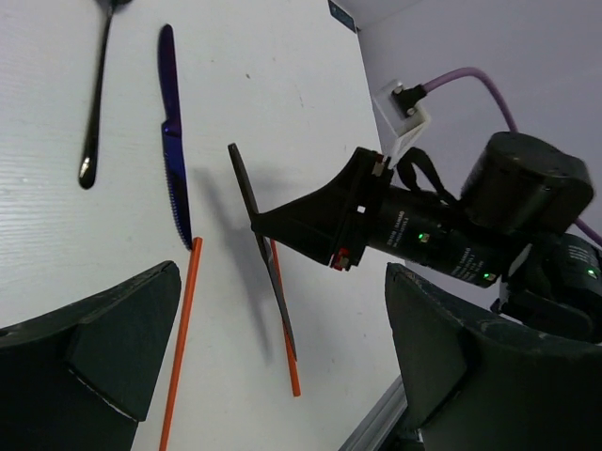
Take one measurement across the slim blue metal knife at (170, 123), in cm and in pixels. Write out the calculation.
Physical size ≈ 20.3 cm
Endpoints: (162, 28), (181, 239)
Size in pixels = √((181 − 162)² + (239 − 28)²) = 212 px
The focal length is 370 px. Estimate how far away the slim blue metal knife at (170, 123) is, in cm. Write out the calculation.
Depth = focal length × physical size / size in pixels = 370 × 20.3 / 212 = 35.4 cm
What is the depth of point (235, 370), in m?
0.35
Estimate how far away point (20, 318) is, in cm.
22.4
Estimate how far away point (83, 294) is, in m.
0.26
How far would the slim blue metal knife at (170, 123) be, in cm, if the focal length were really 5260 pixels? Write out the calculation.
Depth = focal length × physical size / size in pixels = 5260 × 20.3 / 212 = 503.7 cm
